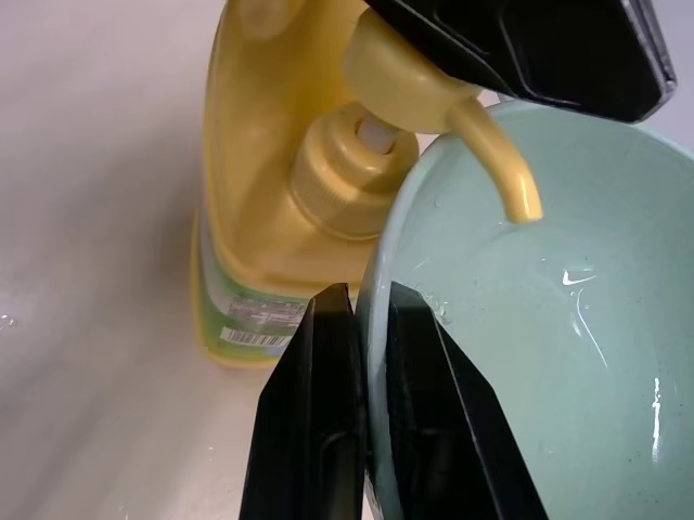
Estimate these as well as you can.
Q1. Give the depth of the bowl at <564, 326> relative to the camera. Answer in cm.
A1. 13.4 cm.

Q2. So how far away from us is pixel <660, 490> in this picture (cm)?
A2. 13.1 cm.

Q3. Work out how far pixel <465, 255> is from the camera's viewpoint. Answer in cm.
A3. 11.9 cm.

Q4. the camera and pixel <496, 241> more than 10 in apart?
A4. No.

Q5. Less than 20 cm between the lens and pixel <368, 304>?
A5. Yes.

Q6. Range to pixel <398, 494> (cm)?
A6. 6.2 cm.

